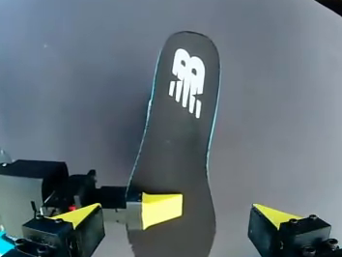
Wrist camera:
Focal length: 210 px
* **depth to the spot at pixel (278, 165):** 36 centimeters
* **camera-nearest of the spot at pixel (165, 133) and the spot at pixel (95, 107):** The spot at pixel (165, 133)
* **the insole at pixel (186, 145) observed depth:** 17 centimeters
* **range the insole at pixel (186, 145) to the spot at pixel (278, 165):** 28 centimeters
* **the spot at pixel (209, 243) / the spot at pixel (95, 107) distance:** 29 centimeters
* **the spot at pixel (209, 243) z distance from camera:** 18 centimeters
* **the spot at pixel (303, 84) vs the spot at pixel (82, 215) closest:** The spot at pixel (82, 215)
